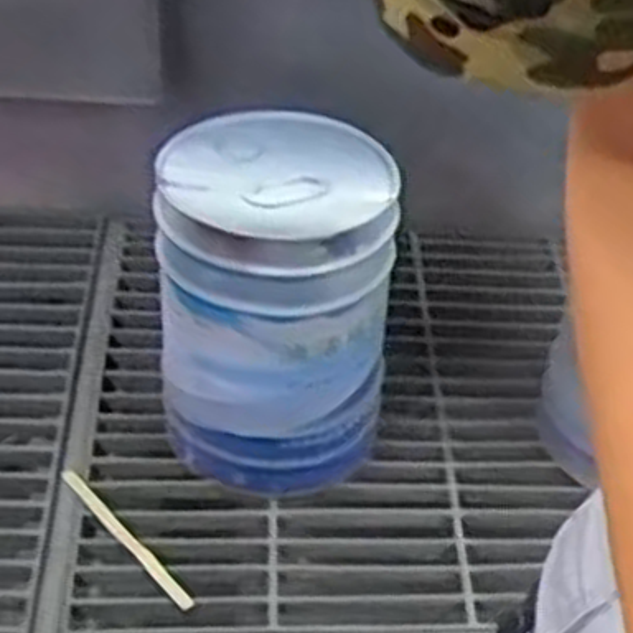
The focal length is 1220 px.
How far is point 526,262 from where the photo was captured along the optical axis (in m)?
1.79

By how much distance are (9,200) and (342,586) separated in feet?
2.69

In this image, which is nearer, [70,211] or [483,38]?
[483,38]

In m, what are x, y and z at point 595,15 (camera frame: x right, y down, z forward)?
(0.068, -0.073, 0.298)

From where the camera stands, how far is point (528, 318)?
1.70 meters

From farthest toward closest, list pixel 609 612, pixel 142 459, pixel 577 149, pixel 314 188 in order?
1. pixel 142 459
2. pixel 314 188
3. pixel 609 612
4. pixel 577 149

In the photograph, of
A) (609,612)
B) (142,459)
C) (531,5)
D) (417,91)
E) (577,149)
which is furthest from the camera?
(417,91)

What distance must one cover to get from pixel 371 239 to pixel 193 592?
44.0 centimetres

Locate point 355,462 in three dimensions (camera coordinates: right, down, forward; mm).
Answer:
(47, 177, 1474)

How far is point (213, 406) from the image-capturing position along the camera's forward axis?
1.40m

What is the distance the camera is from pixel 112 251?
1.82 metres

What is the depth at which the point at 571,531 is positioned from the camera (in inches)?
22.67

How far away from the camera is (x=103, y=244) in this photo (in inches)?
72.14

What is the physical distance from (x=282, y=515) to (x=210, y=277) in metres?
0.32

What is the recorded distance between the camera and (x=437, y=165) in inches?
71.96

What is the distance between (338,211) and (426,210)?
49.8 cm

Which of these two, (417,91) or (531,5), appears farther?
(417,91)

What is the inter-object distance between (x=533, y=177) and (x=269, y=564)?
0.80 m

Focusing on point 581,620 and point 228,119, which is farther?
point 228,119

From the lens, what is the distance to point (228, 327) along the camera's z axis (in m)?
1.31

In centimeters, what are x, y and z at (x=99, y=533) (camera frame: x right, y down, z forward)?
(-24.6, 24.7, 140.2)

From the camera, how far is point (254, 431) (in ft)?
4.50

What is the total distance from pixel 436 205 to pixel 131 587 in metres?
0.76
